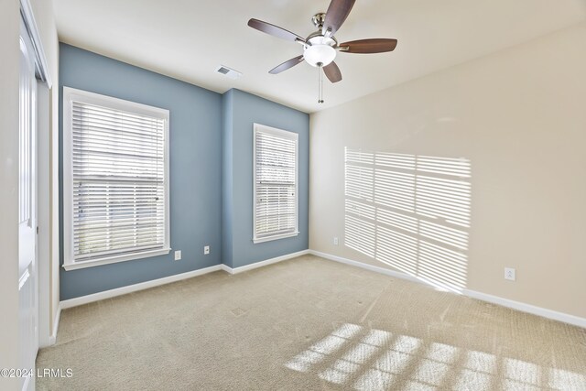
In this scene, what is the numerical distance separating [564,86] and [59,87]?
16.2ft

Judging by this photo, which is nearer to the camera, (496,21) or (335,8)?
(335,8)

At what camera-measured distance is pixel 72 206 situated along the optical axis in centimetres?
263

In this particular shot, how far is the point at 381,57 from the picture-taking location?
284 centimetres

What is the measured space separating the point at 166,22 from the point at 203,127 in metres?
1.54

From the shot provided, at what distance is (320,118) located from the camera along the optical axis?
4.70 metres

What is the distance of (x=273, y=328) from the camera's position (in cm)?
231

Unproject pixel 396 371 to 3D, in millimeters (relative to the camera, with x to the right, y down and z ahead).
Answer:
(717, 1223, 1764)

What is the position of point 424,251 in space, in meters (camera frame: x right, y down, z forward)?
(1.74, 0.74, 3.36)

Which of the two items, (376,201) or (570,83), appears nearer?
(570,83)

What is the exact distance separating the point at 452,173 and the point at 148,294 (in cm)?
394

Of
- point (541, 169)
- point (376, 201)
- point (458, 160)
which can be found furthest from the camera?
point (376, 201)

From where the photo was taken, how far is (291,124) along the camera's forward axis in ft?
15.0

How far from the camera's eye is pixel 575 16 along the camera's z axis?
7.31 feet

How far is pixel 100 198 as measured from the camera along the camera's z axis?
2.80 m

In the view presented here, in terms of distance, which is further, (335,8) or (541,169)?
(541,169)

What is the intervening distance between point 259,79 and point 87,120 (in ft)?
6.69

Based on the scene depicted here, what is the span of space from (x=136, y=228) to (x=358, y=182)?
317 centimetres

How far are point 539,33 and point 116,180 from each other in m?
4.63

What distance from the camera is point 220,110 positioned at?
3.92 m

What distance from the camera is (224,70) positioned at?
319 centimetres

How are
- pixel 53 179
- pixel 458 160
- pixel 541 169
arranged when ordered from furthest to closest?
pixel 458 160, pixel 541 169, pixel 53 179

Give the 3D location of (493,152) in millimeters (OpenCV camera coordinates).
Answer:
(2210, -475, 2801)
